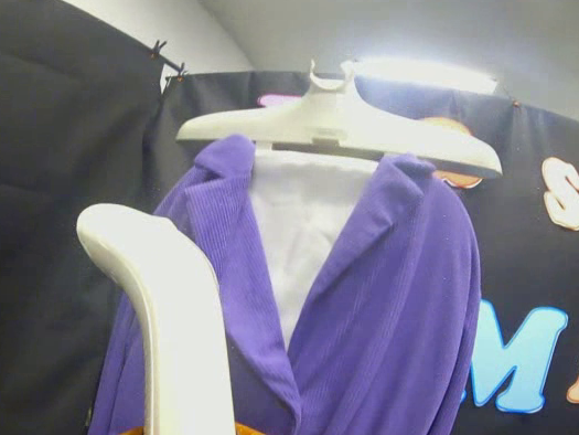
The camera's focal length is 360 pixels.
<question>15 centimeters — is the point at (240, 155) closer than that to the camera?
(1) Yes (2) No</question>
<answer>2</answer>
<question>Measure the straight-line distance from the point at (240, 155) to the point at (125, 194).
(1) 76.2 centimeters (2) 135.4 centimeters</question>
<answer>1</answer>
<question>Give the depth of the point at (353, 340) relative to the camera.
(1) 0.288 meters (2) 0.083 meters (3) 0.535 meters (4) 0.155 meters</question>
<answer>1</answer>
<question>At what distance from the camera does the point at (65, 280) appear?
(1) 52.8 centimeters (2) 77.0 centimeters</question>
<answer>2</answer>
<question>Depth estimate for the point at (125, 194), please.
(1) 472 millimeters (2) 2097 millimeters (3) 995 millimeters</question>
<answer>3</answer>
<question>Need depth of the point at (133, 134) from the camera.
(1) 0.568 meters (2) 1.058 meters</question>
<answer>2</answer>
